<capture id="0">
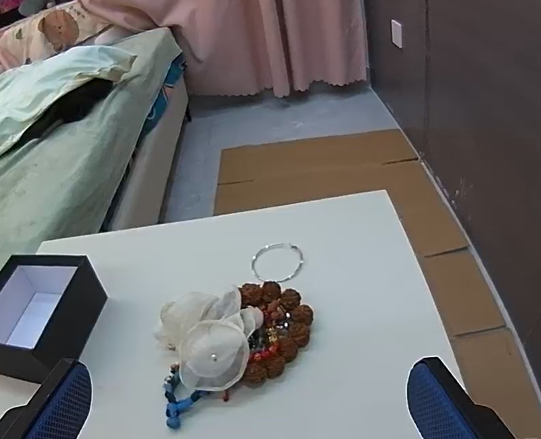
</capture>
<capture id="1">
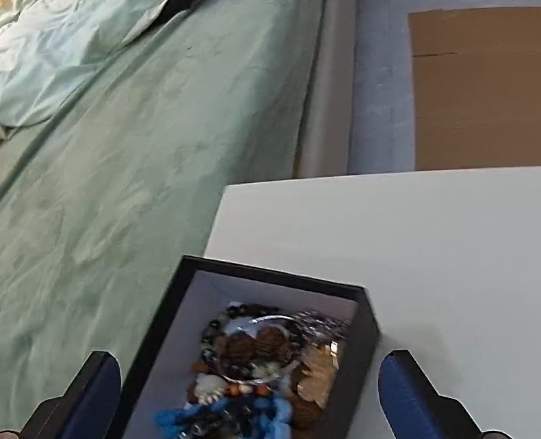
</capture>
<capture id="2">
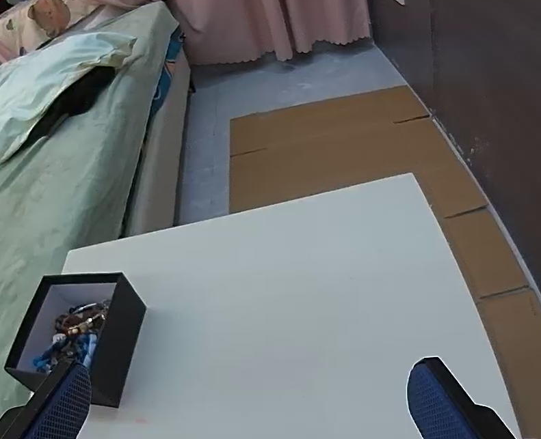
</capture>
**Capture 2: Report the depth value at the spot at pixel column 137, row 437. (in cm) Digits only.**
31.1

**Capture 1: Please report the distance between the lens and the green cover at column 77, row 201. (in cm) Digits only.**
41.3

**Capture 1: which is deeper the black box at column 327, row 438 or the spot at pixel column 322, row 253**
spot at pixel column 322, row 253

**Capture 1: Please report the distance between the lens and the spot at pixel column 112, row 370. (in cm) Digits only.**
10.1

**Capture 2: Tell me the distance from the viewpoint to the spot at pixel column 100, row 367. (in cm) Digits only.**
31.9

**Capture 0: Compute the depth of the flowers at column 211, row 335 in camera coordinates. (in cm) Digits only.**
29.9

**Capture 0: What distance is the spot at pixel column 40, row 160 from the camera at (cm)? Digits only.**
72.4

